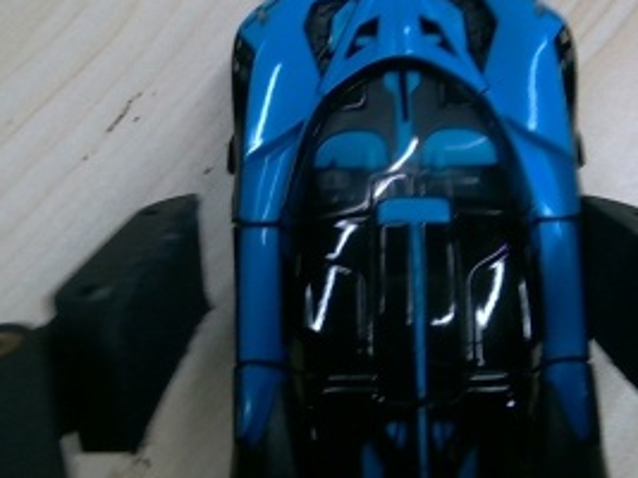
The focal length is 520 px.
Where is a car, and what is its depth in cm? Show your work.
Position in the image: (407, 158)
Endpoints: (231, 217), (580, 209)
Size in pixels = sqrt((580 - 231)^2 + (217 - 209)^2) = 349 px
Physical size: about 5.3 cm
Depth = focal length * physical size / size in pixels = 520 * 5.3 / 349 = 7.9 cm
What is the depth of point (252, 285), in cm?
7.8
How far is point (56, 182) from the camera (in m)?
0.125
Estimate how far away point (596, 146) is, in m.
0.119
